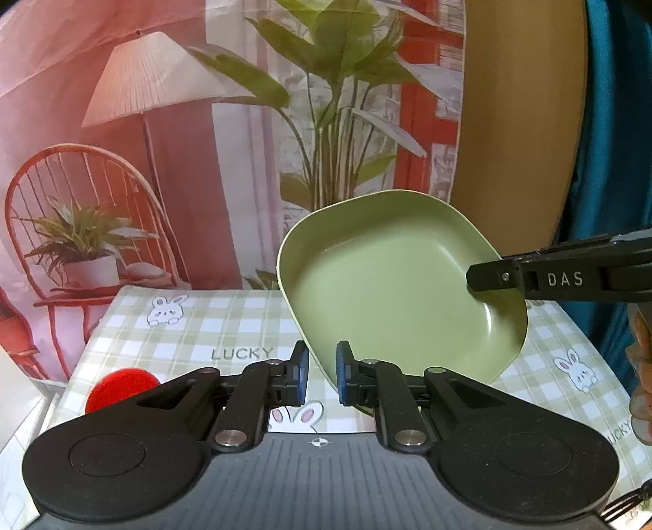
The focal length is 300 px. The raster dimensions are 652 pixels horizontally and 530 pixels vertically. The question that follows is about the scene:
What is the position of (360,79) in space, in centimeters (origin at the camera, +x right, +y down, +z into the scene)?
(5.4, -27.4, 36.5)

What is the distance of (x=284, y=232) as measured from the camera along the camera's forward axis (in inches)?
20.53

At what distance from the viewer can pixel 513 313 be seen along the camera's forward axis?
0.175m

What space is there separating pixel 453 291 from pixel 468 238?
4.3 cm

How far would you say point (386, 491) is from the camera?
0.044 meters

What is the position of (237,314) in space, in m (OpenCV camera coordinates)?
(-0.136, 0.062, 0.487)

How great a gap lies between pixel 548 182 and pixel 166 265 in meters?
0.770

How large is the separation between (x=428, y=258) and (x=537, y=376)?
31.4 centimetres

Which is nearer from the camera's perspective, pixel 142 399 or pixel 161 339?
pixel 142 399

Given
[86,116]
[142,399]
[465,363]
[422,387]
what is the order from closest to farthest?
[142,399], [422,387], [465,363], [86,116]

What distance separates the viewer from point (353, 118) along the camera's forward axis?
401mm

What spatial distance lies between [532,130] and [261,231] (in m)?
0.528

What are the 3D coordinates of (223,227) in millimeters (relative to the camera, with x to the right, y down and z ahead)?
(-165, -82, 500)

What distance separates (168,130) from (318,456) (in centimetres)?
45.6

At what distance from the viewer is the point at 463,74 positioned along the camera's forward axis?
1.165 feet

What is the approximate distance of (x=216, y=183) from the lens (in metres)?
0.445

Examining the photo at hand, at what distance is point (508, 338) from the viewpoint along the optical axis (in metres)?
0.174

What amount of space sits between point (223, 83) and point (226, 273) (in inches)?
13.42

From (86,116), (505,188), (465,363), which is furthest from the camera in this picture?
(505,188)

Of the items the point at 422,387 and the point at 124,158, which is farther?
the point at 124,158

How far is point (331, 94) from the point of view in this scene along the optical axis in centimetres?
37.5

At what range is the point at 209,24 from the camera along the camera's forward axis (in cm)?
28.8

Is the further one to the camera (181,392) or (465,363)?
(465,363)
